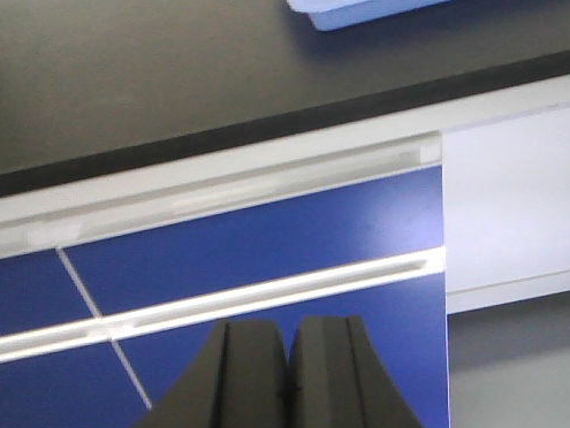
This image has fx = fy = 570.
The estimated distance from the surface at (294, 380) to the surface at (209, 229) is 0.470 m.
In the real scene, the surface at (228, 111) and the surface at (401, 223) are separated by 0.218 m, point to point.
The surface at (118, 386) and the surface at (180, 47) sit about 0.403 m from each other.
Measured from the camera, the surface at (294, 380) is 0.100 m away.
